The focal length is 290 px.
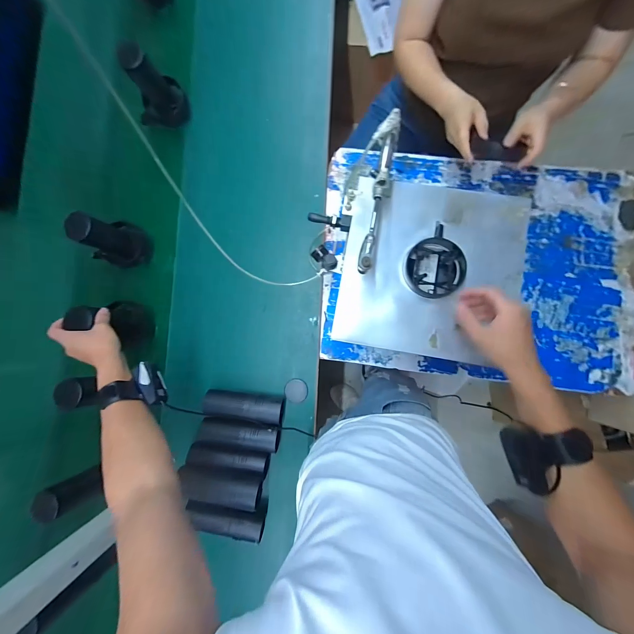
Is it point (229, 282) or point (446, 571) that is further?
point (229, 282)

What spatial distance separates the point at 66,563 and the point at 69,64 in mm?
1104

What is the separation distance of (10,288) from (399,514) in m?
1.144

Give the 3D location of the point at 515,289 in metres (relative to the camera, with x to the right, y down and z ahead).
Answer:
(0.344, -0.048, 0.499)

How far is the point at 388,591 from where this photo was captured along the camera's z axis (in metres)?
0.212

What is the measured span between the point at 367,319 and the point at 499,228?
27.2 cm

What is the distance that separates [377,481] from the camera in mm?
339

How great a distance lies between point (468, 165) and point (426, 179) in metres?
0.100

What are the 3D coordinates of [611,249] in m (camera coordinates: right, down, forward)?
(0.649, -0.148, 0.636)

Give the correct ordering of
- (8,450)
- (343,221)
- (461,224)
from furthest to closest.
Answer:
(8,450) → (343,221) → (461,224)

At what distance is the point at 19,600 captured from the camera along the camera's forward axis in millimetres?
336

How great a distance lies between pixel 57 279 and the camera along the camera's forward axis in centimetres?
97.6

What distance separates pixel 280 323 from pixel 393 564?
0.503 m

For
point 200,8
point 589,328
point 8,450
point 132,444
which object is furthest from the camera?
point 8,450

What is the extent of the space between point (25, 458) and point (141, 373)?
1.137m

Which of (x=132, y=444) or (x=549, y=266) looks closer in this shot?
(x=132, y=444)

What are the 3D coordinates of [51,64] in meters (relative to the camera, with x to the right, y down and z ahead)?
(-0.706, -0.674, 0.768)

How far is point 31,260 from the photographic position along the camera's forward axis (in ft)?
2.762

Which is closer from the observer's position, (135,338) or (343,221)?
(343,221)

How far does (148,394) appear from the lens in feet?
1.445

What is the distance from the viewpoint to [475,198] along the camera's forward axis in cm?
50.5

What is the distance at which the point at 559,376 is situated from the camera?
62.7 centimetres

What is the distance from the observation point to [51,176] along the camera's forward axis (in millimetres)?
749
